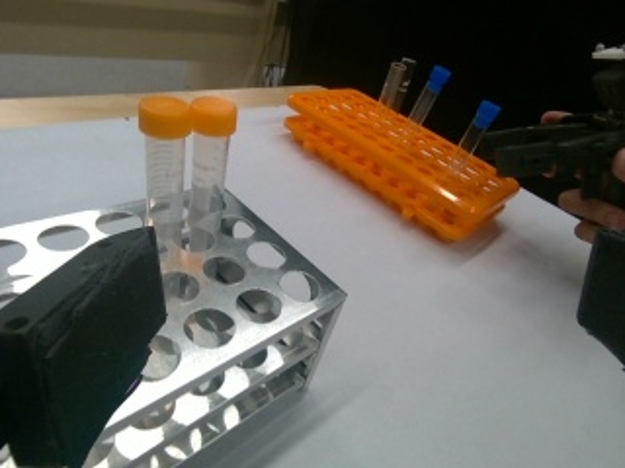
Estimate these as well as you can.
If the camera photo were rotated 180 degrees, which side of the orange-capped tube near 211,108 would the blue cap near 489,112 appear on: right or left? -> left
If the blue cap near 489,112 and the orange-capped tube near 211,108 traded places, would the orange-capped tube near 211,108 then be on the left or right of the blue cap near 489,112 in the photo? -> right
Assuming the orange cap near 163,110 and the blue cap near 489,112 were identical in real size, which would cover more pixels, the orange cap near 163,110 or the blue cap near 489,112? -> the orange cap
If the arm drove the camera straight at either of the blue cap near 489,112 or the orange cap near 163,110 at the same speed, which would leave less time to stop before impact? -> the orange cap
